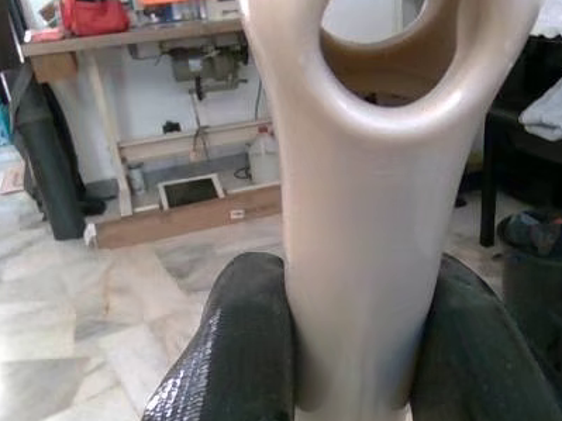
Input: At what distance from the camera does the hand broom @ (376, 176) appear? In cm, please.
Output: 6 cm
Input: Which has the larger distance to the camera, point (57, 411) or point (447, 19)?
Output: point (57, 411)
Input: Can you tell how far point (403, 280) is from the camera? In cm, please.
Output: 7 cm
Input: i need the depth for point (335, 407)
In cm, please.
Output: 9 cm
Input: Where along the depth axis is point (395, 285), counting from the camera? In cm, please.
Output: 7 cm
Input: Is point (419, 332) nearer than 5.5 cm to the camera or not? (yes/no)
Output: no
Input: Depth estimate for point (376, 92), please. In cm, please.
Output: 7 cm
